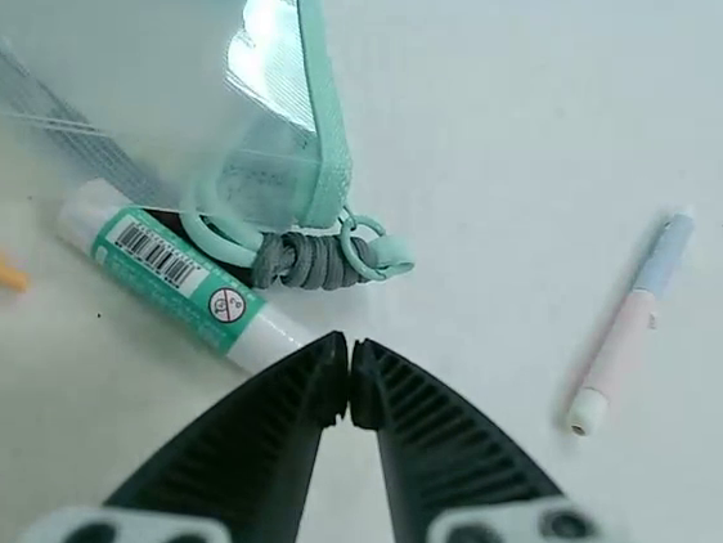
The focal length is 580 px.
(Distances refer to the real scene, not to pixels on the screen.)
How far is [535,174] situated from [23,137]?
0.638ft

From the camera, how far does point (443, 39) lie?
0.879 ft

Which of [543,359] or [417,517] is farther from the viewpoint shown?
[543,359]

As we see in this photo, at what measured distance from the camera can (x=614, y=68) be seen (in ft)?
0.999

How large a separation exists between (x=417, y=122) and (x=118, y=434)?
0.529 feet

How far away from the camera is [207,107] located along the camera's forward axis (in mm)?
207

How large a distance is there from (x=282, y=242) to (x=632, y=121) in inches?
8.42

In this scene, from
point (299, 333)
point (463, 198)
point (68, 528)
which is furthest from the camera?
point (463, 198)

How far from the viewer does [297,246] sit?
169 millimetres

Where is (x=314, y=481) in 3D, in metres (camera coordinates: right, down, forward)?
(-0.013, 0.060, 0.167)

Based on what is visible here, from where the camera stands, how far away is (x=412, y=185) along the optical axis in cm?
22.7

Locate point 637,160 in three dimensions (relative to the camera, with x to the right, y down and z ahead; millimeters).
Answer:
(135, -55, 281)

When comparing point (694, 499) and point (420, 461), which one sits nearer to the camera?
point (420, 461)

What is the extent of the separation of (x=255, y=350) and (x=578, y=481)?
119 millimetres

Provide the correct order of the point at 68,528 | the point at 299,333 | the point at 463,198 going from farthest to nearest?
1. the point at 463,198
2. the point at 299,333
3. the point at 68,528

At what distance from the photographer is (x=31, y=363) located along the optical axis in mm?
159

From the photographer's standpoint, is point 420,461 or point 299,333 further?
point 299,333

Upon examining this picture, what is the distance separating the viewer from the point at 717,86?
1.090 feet

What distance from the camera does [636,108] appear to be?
29.7cm

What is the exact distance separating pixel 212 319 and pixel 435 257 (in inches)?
3.60

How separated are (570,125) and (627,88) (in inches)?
2.15

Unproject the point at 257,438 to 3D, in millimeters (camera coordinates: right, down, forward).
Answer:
(-17, 28, 99)

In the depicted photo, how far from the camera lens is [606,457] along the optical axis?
20.3 centimetres
